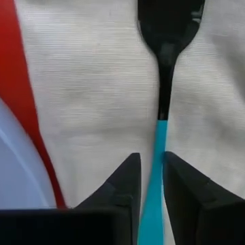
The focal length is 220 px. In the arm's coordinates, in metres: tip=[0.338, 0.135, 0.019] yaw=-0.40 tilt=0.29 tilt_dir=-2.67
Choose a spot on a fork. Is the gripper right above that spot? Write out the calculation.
Fork: at (164, 41)
Going straight down, the gripper lands at: (152, 150)
Error right in the image ≈ 0.002 m
Error up in the image ≈ 0.055 m
Image right, in the arm's axes = (cos(yaw), sin(yaw)) = (cos(-0.40), sin(-0.40)) = (0.921, -0.389)
Image up, in the arm's axes = (-sin(yaw), cos(yaw)) = (0.389, 0.921)
Move = error right × image right + error up × image up = 0.002 × (0.921, -0.389) + 0.055 × (0.389, 0.921) = (0.023, 0.050) m
New position = tip + move = (0.338, 0.135) + (0.023, 0.050) = (0.361, 0.185) m
Distance to move = √(0.023² + 0.050²) = 0.055 m
Lined up (within 0.02 m)? 0.055 ≥ 0.02, so no
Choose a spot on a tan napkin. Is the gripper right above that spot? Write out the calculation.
Tan napkin: at (91, 88)
Going straight down, the gripper lands at: (152, 150)
Error right in the image ≈ -0.030 m
Error up in the image ≈ 0.034 m
Image right, in the arm's axes = (cos(yaw), sin(yaw)) = (cos(-0.40), sin(-0.40)) = (0.921, -0.389)
Image up, in the arm's axes = (-sin(yaw), cos(yaw)) = (0.389, 0.921)
Move = error right × image right + error up × image up = -0.030 × (0.921, -0.389) + 0.034 × (0.389, 0.921) = (-0.014, 0.043) m
New position = tip + move = (0.338, 0.135) + (-0.014, 0.043) = (0.324, 0.178) m
Distance to move = √((-0.014)² + 0.043²) = 0.045 m
Lined up (within 0.02 m)? 0.045 ≥ 0.02, so no
